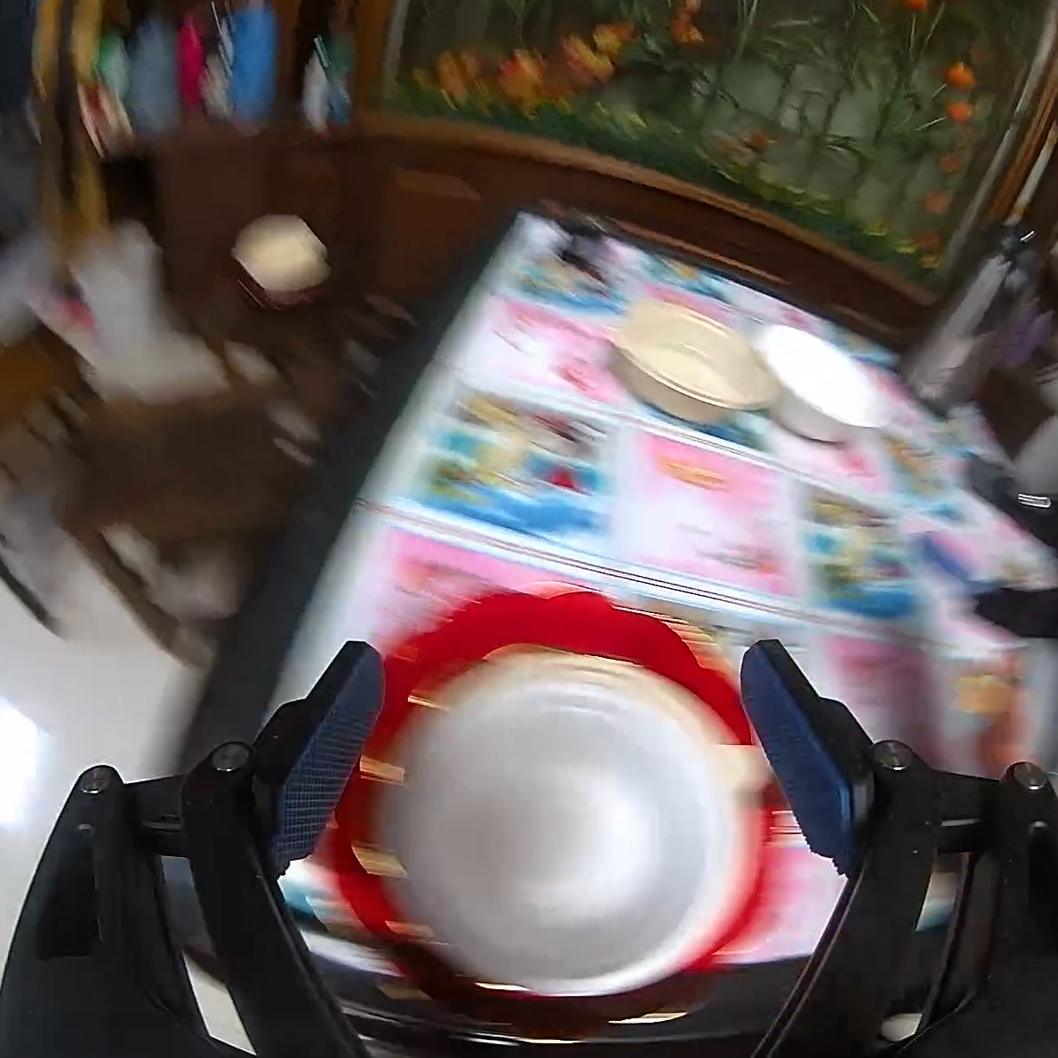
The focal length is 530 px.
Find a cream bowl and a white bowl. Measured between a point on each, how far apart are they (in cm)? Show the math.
Cream bowl: at (691, 365), depth ~ 50.6 cm
White bowl: at (825, 386), depth ~ 51.9 cm
Gap across the image ~ 15.8 cm
Depth gap = 51.9 - 50.6 = 1.3 cm
Distance = sqrt(gap across the image**2 + depth gap**2) = sqrt(15.8**2 + 1.3**2) = 15.9 cm
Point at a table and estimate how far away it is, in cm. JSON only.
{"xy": [700, 507], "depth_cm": 38.1}
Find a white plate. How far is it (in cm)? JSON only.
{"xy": [554, 835], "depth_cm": 20.4}
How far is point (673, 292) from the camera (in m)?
0.627
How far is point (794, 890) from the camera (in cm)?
20.6
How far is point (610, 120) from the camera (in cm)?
112.2
